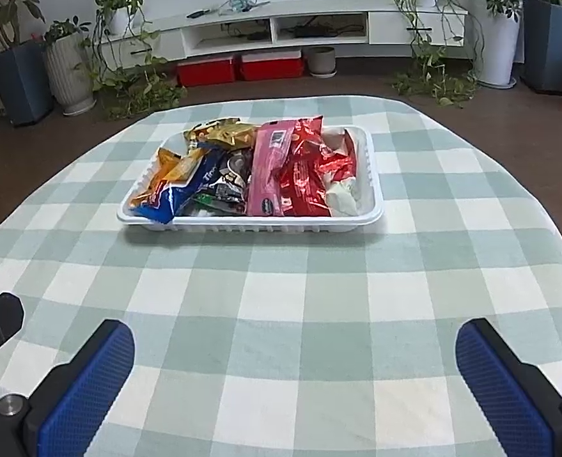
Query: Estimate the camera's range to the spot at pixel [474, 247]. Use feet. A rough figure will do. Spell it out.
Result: one foot
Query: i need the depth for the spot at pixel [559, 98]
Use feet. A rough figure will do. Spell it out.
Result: six feet
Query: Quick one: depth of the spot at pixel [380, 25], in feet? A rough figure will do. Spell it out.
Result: six feet
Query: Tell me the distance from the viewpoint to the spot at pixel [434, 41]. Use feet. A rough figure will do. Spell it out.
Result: six feet
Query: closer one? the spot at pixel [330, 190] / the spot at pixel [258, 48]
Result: the spot at pixel [330, 190]
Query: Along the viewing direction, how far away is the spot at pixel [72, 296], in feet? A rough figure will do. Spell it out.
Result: one foot
